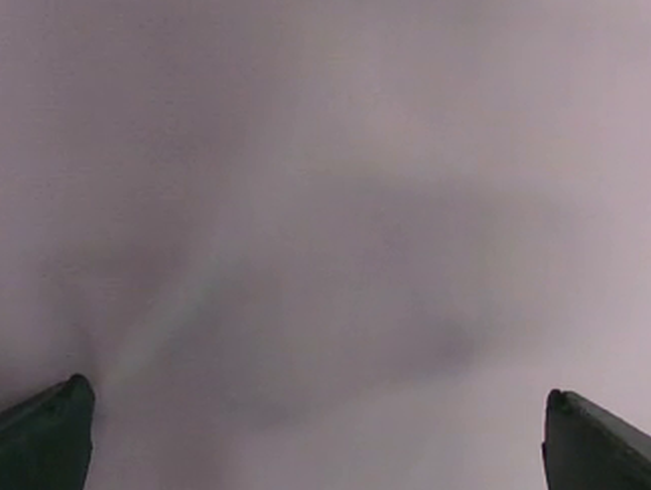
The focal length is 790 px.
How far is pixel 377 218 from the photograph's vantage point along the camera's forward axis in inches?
6.56

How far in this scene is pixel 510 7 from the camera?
6.47 inches

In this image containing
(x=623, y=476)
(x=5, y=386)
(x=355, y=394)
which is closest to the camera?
(x=623, y=476)

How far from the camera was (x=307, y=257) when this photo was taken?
0.533ft

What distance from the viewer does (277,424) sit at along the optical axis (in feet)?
0.562

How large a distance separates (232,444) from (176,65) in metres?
0.079

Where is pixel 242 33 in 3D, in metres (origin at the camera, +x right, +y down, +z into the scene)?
(-0.015, -0.037, 0.144)

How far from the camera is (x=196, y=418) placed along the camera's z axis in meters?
0.163

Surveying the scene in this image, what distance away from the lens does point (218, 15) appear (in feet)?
0.465

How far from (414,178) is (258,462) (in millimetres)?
71

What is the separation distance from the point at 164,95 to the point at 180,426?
2.63 inches

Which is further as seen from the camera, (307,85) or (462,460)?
(462,460)

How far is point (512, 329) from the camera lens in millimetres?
191

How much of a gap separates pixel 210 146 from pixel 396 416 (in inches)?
3.10

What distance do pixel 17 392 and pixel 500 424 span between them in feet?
0.384

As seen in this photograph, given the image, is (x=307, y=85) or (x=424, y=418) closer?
(x=307, y=85)

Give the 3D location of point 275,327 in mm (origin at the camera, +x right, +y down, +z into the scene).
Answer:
(-10, 17, 164)

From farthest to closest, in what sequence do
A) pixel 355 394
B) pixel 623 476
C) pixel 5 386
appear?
pixel 355 394 > pixel 5 386 > pixel 623 476

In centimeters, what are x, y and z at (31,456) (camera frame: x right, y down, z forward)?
(-4.5, 3.3, 12.0)

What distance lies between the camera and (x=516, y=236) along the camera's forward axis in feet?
0.600

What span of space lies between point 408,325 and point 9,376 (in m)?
0.084

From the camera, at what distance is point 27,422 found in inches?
4.76
